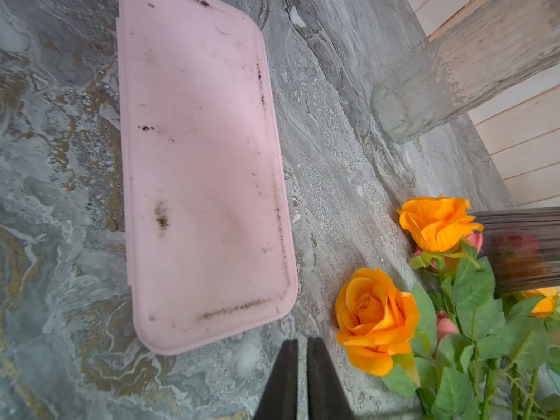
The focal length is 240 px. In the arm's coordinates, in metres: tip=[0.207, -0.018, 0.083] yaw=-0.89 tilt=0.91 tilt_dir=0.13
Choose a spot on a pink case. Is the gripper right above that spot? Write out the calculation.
Pink case: pixel (212, 271)
Going straight down, the gripper lands at: (255, 328)
Error right in the image: about -0.026 m
Error up in the image: about 0.028 m
Image right, in the arm's axes = (cos(yaw), sin(yaw)) = (cos(-0.89), sin(-0.89)) = (0.629, -0.777)
Image up, in the arm's axes = (-sin(yaw), cos(yaw)) = (0.777, 0.629)
Move = error right * image right + error up * image up = -0.026 * (0.629, -0.777) + 0.028 * (0.777, 0.629) = (0.005, 0.038) m
Goal = tip + move = (0.207, -0.018) + (0.005, 0.038) = (0.212, 0.020) m
Length of the move = sqrt(0.005^2 + 0.038^2) = 0.038 m
Lined up (within 0.02 m)? 0.038 >= 0.02, so no
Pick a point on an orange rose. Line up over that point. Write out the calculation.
Orange rose: pixel (377, 313)
Going straight down, the gripper lands at: (255, 328)
Error right in the image: about 0.090 m
Error up in the image: about 0.002 m
Image right, in the arm's axes = (cos(yaw), sin(yaw)) = (cos(-0.89), sin(-0.89)) = (0.629, -0.777)
Image up, in the arm's axes = (-sin(yaw), cos(yaw)) = (0.777, 0.629)
Move = error right * image right + error up * image up = 0.090 * (0.629, -0.777) + 0.002 * (0.777, 0.629) = (0.058, -0.069) m
Goal = tip + move = (0.207, -0.018) + (0.058, -0.069) = (0.265, -0.087) m
Length of the move = sqrt(0.058^2 + (-0.069)^2) = 0.090 m
Already lined up (within 0.02 m)? 0.090 >= 0.02, so no
